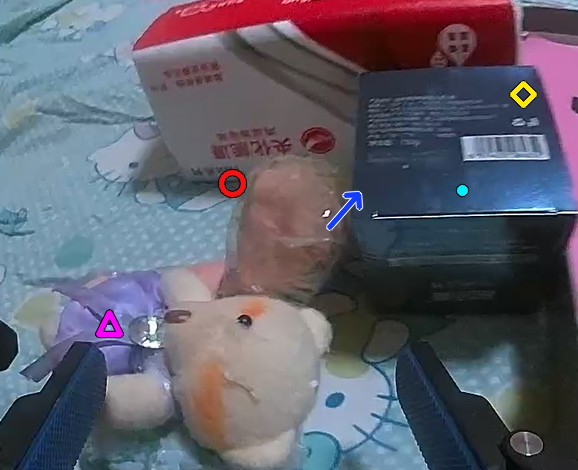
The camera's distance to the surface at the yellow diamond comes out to 0.15 metres.
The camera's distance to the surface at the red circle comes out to 0.25 metres.
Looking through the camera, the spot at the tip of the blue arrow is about 0.15 metres away.
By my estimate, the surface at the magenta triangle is 0.15 metres from the camera.
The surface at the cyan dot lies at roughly 0.14 metres from the camera.
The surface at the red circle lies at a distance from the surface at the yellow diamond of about 0.16 metres.
